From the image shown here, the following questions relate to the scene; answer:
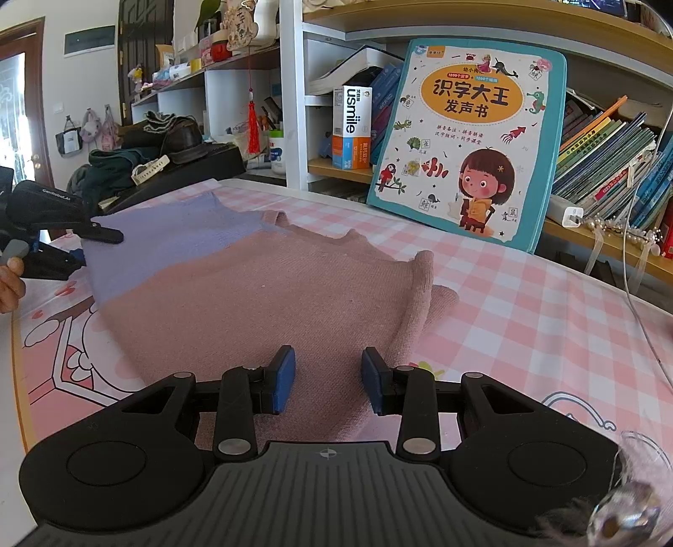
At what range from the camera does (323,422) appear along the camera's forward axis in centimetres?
12.8

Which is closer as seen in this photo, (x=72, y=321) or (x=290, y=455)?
(x=290, y=455)

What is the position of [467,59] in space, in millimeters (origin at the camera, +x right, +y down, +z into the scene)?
(194, -304, 319)

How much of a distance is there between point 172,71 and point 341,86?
760 millimetres

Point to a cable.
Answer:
(628, 295)

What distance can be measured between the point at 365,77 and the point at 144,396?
55.0 centimetres

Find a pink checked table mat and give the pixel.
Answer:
[525, 294]

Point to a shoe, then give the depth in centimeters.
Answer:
(176, 139), 59.3 centimeters

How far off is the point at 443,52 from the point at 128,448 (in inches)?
20.10

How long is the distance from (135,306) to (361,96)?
1.478 feet

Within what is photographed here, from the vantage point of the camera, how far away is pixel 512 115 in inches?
11.60

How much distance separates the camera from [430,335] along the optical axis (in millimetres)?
204

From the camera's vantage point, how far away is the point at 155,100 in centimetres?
104.1

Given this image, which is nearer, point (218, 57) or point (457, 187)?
point (457, 187)

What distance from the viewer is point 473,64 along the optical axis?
31.4cm

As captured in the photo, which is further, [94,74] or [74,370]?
[94,74]

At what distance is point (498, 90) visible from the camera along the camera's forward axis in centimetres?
30.0

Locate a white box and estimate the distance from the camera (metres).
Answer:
(351,126), 0.469 metres

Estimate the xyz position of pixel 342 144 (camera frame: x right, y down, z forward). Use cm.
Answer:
(2.8, -22.3, 48.3)

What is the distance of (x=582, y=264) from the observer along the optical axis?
0.311m

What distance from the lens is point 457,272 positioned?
0.944 feet
